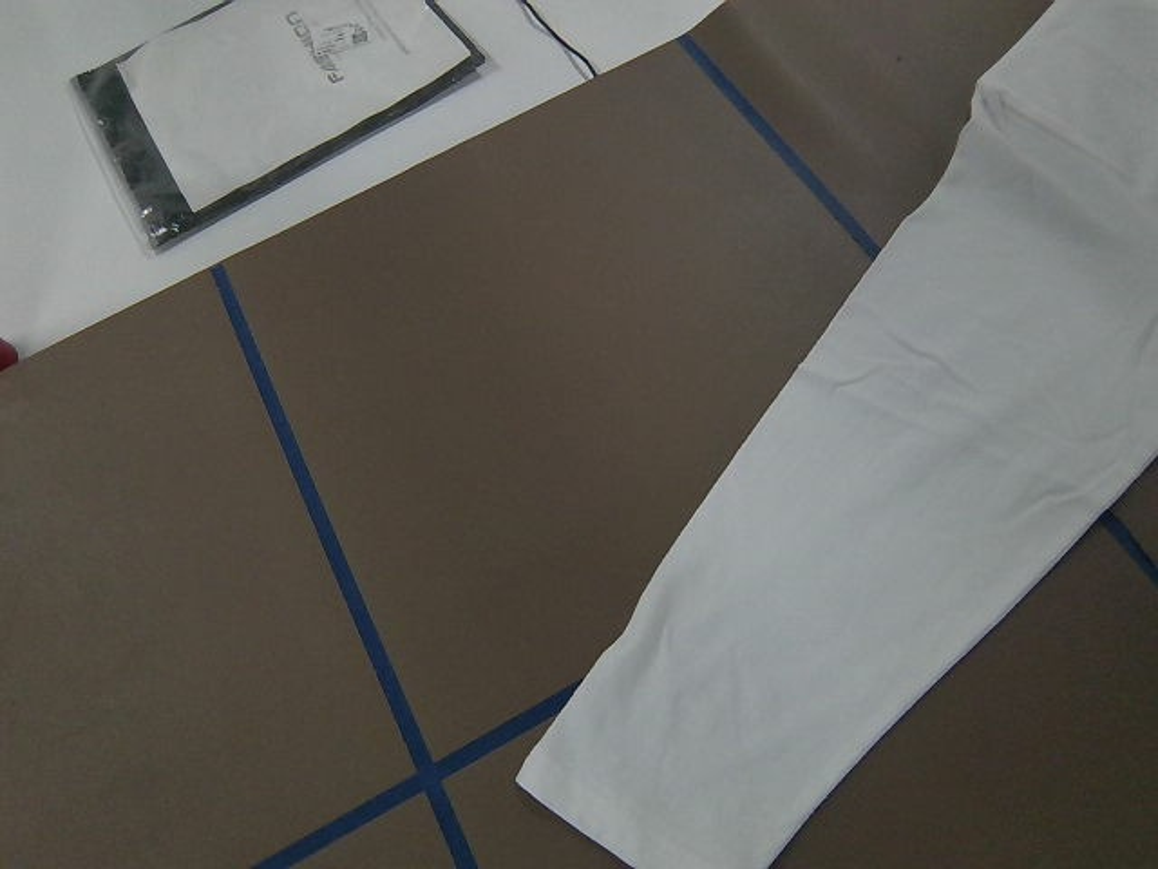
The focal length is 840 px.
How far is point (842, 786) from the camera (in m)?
0.434
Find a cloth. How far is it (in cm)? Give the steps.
Position in the image: (970, 411)
Edges: (798, 369), (1066, 548)
Apparent size = √((1066 - 798)² + (548 - 369)²) = 322 px
Real size ≈ 18.1 cm
Depth = focal length · real size / apparent size = 840 · 18.1 / 322 = 47.2 cm
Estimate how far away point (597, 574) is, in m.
0.494
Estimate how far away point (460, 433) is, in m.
0.541
